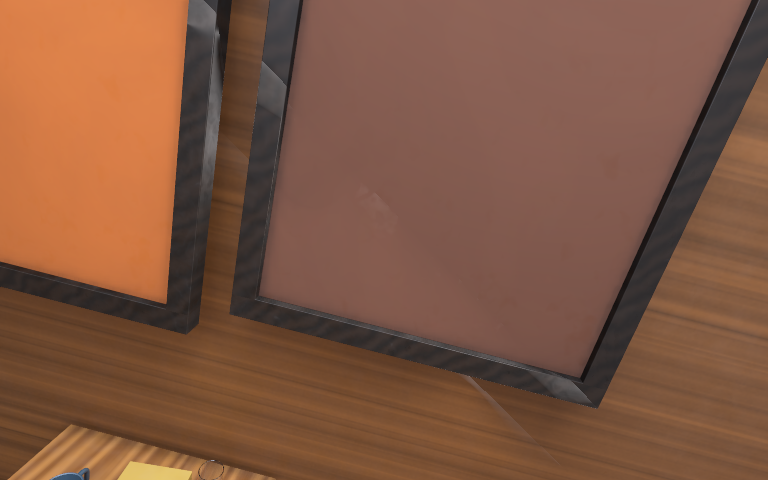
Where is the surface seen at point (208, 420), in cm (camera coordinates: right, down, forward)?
(-47.2, 48.6, 108.9)

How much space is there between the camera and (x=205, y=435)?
1.10 metres

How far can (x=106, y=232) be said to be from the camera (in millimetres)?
826

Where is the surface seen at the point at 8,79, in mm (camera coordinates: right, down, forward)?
(-699, -299, 753)

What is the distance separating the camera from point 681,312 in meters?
0.88

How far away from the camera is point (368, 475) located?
109.3cm

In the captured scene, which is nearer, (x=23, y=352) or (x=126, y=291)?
(x=126, y=291)

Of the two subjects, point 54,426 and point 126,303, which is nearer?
point 126,303

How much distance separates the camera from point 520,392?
3.204ft

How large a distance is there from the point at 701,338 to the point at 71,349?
1.53 metres

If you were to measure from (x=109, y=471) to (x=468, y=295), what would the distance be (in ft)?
3.37

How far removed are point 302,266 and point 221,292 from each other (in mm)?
291

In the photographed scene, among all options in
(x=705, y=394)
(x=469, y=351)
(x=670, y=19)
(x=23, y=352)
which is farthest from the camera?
(x=23, y=352)

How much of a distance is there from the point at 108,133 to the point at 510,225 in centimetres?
77.4

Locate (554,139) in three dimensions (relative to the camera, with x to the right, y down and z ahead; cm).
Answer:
(29.3, -17.3, 69.6)

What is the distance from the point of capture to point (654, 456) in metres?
0.99

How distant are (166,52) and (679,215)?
93.9cm

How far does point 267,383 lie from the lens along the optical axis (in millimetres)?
1037

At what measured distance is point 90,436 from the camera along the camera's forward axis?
3.666 feet

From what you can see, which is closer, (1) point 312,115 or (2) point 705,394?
(1) point 312,115

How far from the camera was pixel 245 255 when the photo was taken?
0.80m

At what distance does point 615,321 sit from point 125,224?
97.9 cm

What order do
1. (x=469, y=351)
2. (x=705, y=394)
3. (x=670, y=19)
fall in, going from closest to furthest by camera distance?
(x=670, y=19)
(x=469, y=351)
(x=705, y=394)
